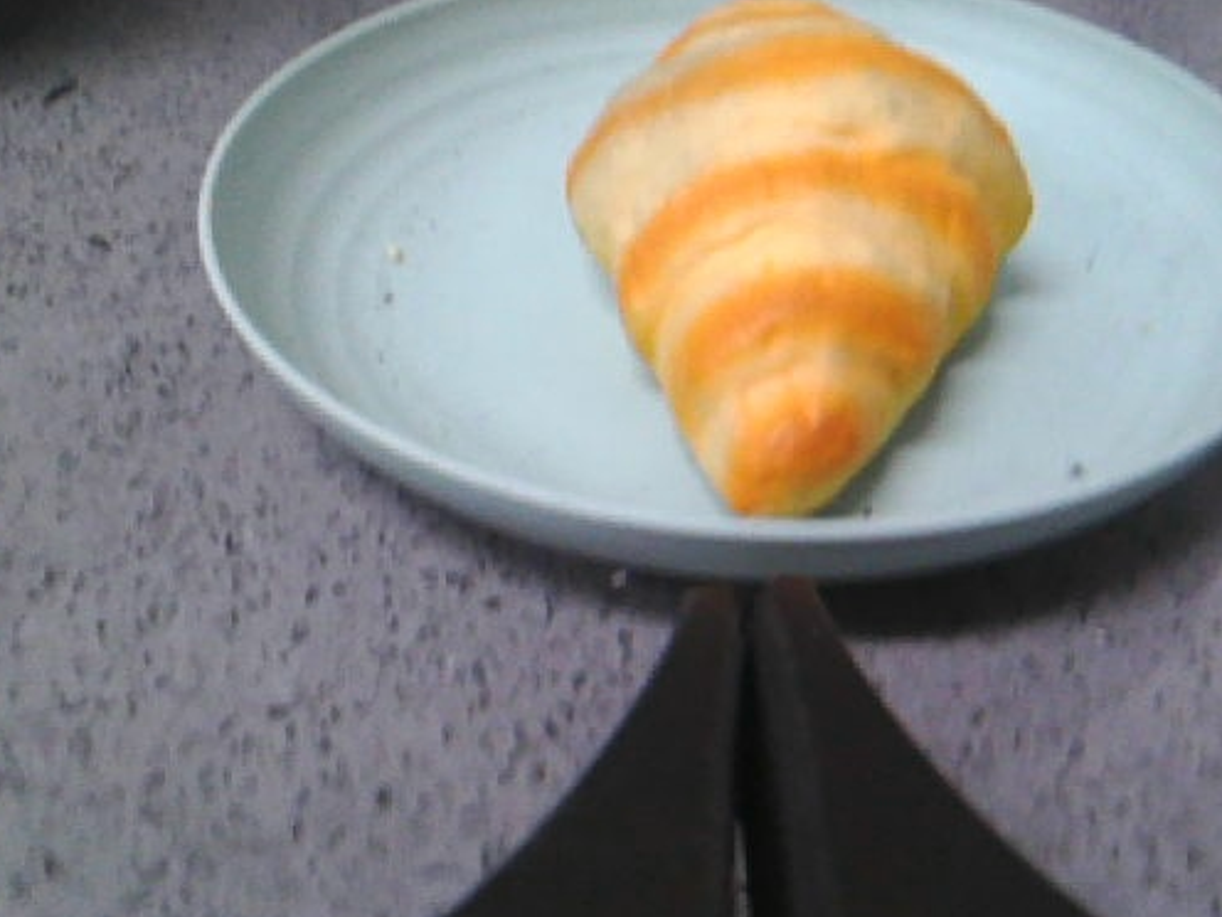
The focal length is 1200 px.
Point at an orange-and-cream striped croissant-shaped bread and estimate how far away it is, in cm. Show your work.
Position in the image: (799, 200)
Endpoints: (651, 361), (959, 81)
Size in the image = √((959 − 651)² + (361 − 81)²) = 416 px
Physical size ≈ 7.2 cm
Depth = focal length × physical size ÷ size in the image = 1200 × 7.2 ÷ 416 = 20.8 cm
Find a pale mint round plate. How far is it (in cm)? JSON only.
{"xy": [400, 267], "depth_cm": 23.5}
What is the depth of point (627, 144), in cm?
20.9
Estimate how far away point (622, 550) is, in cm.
16.2
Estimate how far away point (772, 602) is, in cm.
10.7
